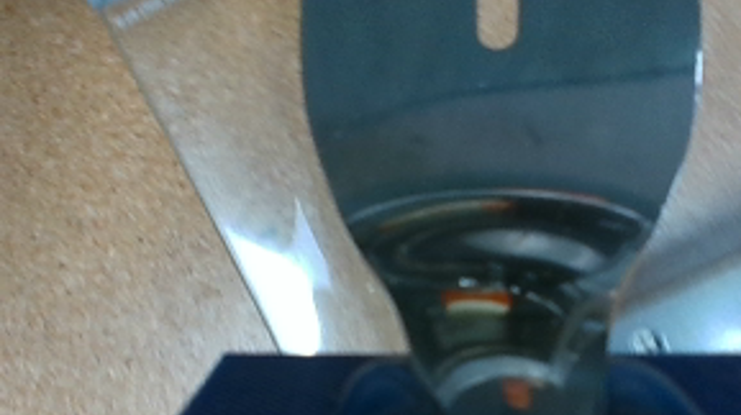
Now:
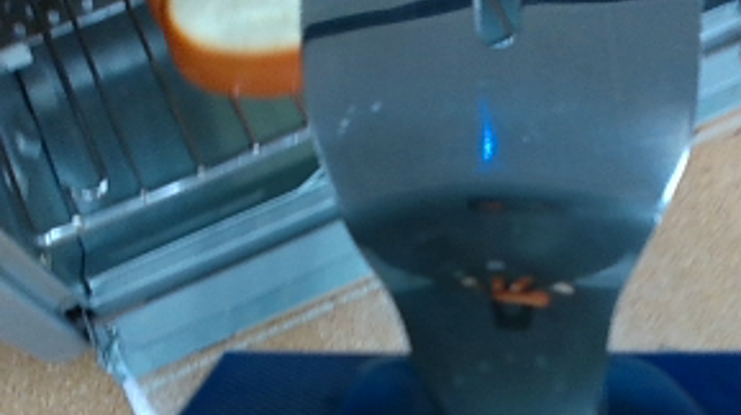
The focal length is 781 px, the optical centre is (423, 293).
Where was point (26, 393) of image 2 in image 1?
[6, 54]
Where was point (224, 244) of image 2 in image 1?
out of view
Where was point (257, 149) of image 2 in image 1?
out of view
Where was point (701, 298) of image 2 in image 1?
out of view
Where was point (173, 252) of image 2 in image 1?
out of view
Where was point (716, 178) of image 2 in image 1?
out of view
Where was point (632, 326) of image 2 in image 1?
out of view
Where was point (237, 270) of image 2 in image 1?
out of view
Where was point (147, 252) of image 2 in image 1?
out of view
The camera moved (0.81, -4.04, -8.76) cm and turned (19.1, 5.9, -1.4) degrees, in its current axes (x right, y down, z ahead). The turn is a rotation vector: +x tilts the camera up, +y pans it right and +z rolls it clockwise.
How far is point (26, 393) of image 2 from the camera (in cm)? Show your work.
In image 1: (6, 54)
Lens distortion: small
Without the rotation = (6, 54) rotated by (-19.1, -5.9, 1.4) degrees = (-78, 304)
Disparity in x = -78 - 26 = -104 px
Pixels from centre = -78 - 423 = -501 px
Depth = (focal length * move right - pixels from centre * move ahead) / disparity = (781 * 0.81 - (-501) * (-8.76)) / (-104) = (632.61 - 4388.76) / (-104) = -3756.15 / (-104) = 36.1 cm
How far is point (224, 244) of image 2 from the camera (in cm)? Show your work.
In image 1: out of view, so can't triangulate
Estimated depth ~ 28.6 cm
